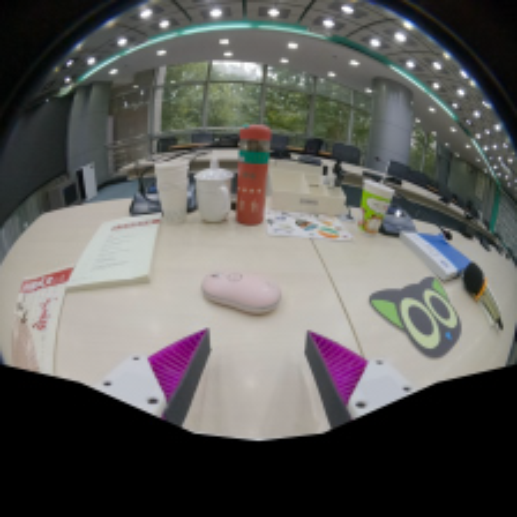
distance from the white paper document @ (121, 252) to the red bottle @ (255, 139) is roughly 336 mm
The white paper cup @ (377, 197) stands 129 mm high.
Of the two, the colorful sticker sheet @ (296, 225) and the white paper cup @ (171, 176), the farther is the colorful sticker sheet.
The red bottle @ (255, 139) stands 209 mm high.
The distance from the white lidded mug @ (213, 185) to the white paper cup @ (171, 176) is 92 mm.
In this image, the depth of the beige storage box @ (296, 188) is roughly 563 mm.
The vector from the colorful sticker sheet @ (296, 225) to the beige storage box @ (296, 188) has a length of 157 mm.
